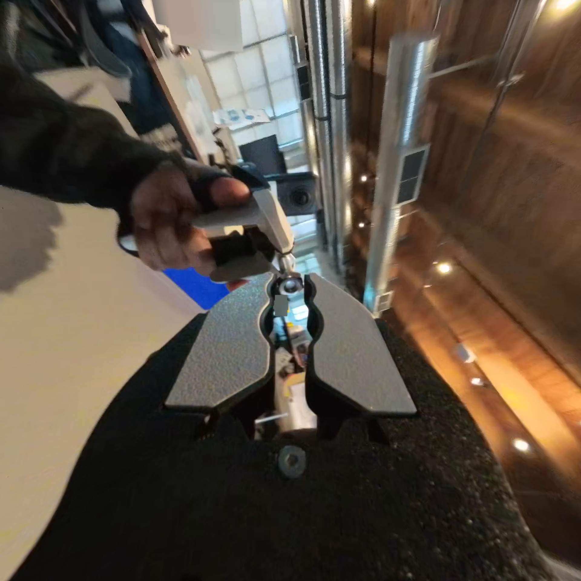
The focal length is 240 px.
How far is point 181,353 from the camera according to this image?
76 mm

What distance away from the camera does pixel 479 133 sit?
2539 mm

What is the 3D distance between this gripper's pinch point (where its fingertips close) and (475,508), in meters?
0.116

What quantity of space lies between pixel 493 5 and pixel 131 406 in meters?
3.649

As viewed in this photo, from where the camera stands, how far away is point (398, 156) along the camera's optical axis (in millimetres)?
2604

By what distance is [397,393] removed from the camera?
0.215 feet

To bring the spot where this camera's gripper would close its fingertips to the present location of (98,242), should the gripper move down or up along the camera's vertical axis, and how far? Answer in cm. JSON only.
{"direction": "up", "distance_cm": 6.2}

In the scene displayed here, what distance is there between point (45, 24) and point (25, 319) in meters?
2.436

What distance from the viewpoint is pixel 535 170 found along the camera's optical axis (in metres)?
2.180

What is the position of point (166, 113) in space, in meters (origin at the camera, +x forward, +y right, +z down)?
(1.582, -0.806, -1.146)

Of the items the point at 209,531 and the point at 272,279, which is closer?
the point at 209,531

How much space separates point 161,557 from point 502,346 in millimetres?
4276

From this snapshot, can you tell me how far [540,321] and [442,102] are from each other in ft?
7.479

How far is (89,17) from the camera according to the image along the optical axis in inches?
53.90

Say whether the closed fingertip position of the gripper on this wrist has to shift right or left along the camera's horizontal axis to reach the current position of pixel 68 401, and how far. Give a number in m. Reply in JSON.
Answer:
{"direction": "left", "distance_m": 0.230}

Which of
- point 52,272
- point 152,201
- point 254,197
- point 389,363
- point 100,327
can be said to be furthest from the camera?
point 100,327

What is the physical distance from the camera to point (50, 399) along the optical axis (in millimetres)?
238

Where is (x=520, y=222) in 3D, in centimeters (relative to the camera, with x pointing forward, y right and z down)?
(245.8, 231.8, -68.8)

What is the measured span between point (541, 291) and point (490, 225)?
35.66 inches

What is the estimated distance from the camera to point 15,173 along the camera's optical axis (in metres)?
0.191

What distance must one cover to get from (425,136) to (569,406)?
3.533 m

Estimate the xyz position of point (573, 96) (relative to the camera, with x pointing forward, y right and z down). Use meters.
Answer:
(1.793, 2.085, -1.426)

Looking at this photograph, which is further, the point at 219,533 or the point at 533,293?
the point at 533,293

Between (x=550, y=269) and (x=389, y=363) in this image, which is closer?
(x=389, y=363)

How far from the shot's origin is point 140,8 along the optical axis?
1.301 m

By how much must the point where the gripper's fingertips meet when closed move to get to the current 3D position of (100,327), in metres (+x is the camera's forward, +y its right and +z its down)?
(0.180, -0.252, 0.060)

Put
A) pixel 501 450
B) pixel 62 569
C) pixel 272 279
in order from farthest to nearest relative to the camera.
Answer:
pixel 501 450
pixel 272 279
pixel 62 569
